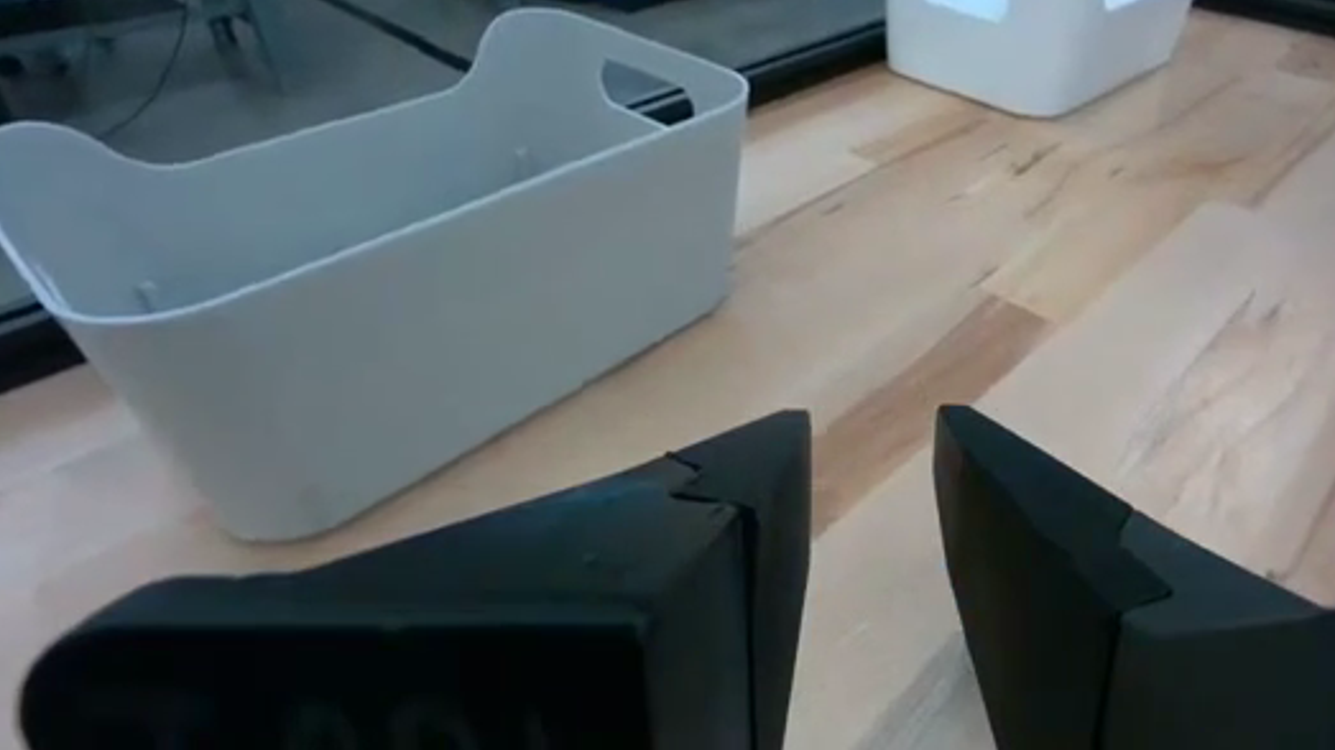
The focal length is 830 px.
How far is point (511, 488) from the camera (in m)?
0.238
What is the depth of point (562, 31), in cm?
33.3
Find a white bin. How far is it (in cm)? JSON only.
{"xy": [340, 292], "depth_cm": 18.9}
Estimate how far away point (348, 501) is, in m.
0.218
